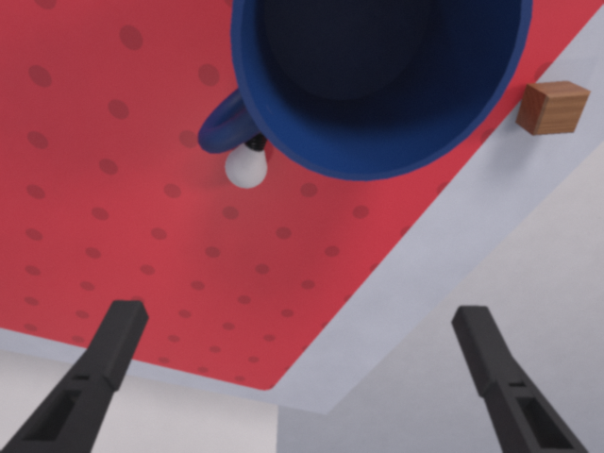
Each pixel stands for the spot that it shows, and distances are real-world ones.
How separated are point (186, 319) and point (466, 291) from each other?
4.263 feet

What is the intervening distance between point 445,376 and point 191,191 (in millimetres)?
1870

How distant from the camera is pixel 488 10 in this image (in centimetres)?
11.4

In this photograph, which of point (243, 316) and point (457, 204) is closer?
point (457, 204)

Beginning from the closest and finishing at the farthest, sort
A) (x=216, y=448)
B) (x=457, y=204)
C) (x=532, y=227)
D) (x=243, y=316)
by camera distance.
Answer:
(x=457, y=204) → (x=243, y=316) → (x=216, y=448) → (x=532, y=227)

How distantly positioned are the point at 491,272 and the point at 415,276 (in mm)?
1196

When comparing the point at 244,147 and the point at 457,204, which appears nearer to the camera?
the point at 244,147

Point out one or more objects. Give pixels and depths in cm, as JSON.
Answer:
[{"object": "mug", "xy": [366, 79], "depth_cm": 18.7}, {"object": "bulb", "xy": [247, 162], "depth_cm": 19.7}, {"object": "cube", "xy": [551, 108], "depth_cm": 17.9}]

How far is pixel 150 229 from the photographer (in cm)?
25.3

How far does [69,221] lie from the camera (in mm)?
248

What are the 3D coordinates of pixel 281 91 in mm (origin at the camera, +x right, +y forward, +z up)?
(-9, 157, 61)

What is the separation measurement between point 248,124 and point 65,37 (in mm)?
128

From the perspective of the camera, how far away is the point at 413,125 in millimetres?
143

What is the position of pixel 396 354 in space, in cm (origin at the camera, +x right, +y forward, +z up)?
(44.1, 162.6, -59.5)

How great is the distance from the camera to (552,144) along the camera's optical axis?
215mm

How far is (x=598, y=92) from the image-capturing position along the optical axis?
0.196 m

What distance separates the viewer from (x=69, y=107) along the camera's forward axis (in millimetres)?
199

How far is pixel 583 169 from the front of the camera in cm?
104.3
